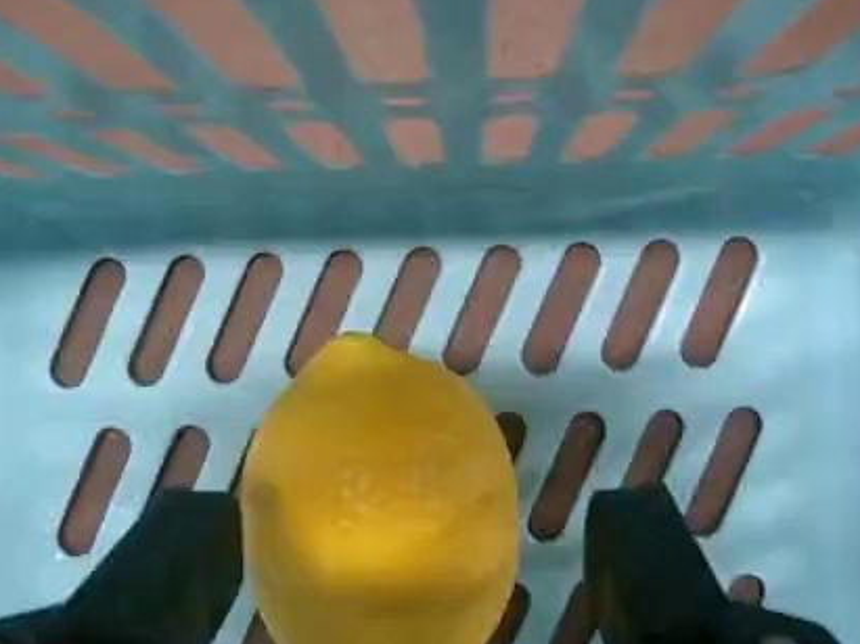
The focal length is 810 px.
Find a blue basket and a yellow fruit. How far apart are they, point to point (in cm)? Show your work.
Blue basket: pixel (704, 124), depth ≈ 16.1 cm
Yellow fruit: pixel (377, 479), depth ≈ 15.6 cm
Offset in the image plane ≈ 9.4 cm
Depth offset = 16.1 − 15.6 = 0.5 cm
Straight-line distance = √(offset in the image plane² + depth offset²) = √(9.4² + 0.5²) = 9.4 cm
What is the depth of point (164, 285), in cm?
22.4
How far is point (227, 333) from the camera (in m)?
0.225
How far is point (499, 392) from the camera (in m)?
0.224
